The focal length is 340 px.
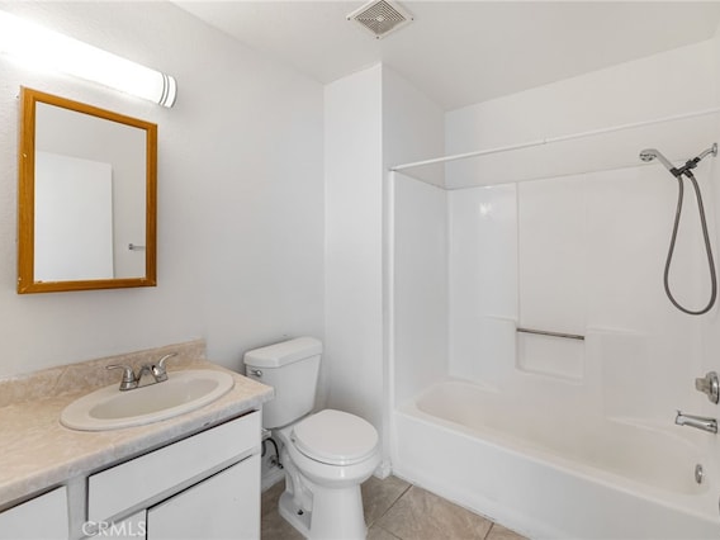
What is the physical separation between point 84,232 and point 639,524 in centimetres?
236

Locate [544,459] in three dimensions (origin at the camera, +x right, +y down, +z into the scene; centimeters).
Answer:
(82, 84, 147)

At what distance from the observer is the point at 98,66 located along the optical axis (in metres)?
1.29

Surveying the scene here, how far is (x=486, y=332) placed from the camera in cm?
237

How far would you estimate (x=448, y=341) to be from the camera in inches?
99.1

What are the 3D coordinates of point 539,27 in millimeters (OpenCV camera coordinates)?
(905, -1219, 1658)

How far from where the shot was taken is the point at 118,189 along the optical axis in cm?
137

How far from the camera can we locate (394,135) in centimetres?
207

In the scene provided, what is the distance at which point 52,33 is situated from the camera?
3.88 ft

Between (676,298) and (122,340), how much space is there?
8.87 ft

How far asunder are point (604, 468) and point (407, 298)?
55.7 inches

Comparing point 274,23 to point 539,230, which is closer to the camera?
point 274,23

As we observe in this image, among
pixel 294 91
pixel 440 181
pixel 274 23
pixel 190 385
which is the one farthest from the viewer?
pixel 440 181

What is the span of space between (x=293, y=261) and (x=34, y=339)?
115 cm

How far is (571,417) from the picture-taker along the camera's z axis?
1.99 m

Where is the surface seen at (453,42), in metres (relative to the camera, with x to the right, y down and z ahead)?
(0.50, -1.22, 1.79)

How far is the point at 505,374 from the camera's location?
2268 millimetres

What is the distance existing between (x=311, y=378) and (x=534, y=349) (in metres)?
1.49

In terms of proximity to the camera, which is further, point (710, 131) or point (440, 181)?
point (440, 181)

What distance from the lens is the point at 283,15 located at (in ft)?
5.30

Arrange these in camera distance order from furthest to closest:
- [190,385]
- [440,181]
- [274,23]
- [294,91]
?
1. [440,181]
2. [294,91]
3. [274,23]
4. [190,385]

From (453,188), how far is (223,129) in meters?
1.67

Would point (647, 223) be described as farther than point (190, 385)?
Yes
